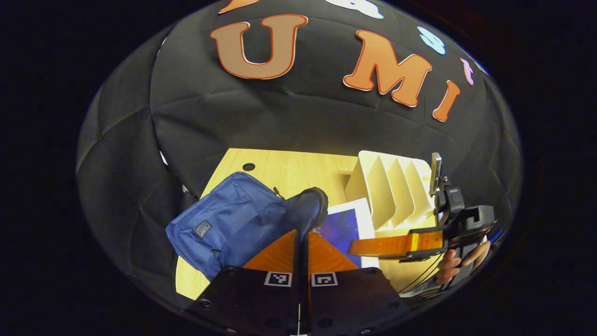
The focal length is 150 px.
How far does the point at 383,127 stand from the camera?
22.42 inches

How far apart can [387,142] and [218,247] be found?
819 mm

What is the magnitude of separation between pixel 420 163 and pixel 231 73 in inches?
32.69

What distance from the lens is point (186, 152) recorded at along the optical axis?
60.0 centimetres

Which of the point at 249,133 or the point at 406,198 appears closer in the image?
the point at 406,198

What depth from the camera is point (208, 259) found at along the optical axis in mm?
243

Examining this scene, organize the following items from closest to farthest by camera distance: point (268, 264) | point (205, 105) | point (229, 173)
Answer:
point (268, 264) → point (205, 105) → point (229, 173)

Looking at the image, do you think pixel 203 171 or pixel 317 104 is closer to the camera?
pixel 317 104

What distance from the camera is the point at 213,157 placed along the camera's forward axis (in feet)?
2.270

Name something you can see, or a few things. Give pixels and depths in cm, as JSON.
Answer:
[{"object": "wooden table", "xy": [298, 170], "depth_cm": 63.2}, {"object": "schoolbag", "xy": [224, 224], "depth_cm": 31.7}]

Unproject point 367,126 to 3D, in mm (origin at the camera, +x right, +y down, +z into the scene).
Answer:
(301, -214, 576)

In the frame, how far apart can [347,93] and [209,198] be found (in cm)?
58.6

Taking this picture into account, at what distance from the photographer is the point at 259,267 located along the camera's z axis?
7.7 cm

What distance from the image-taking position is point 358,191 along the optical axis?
0.434 metres

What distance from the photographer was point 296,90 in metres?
0.457

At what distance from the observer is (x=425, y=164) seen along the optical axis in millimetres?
461

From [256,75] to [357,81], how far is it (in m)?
0.353

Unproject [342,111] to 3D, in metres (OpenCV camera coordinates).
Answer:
(0.171, -0.260, 0.523)
